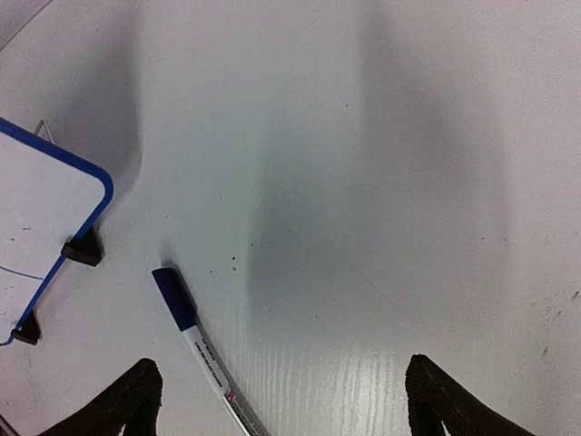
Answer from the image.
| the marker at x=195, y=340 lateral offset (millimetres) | left: 57 |
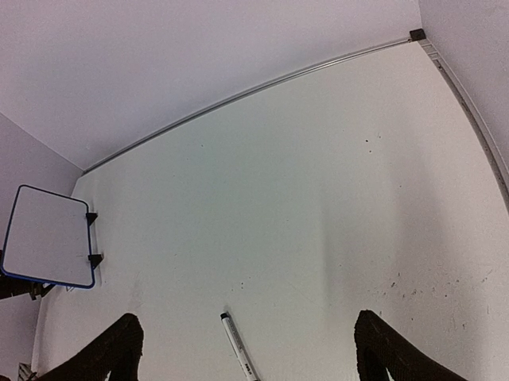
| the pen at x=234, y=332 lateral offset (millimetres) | left: 20 |
